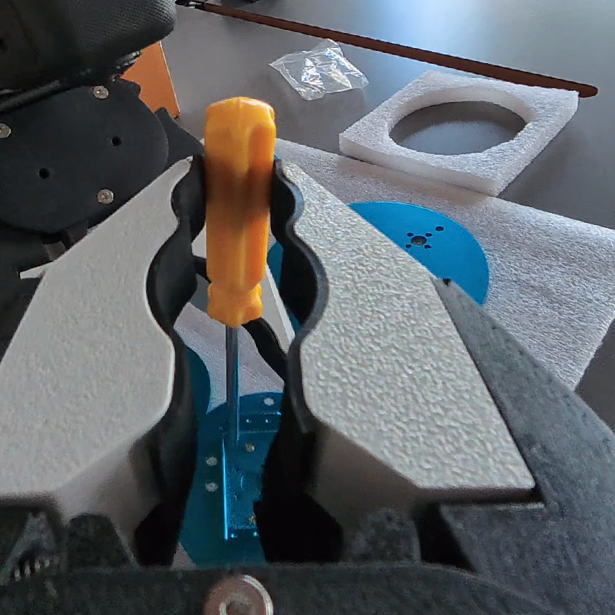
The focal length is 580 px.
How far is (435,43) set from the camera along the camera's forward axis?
1.675 feet

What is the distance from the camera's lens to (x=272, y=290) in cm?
24.0

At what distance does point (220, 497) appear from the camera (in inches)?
8.92

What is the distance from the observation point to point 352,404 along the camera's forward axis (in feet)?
0.25

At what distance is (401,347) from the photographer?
0.09 metres

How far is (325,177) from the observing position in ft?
1.25

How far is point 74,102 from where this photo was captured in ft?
0.65

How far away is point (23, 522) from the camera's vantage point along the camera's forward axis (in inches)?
2.47

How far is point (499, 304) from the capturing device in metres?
0.29
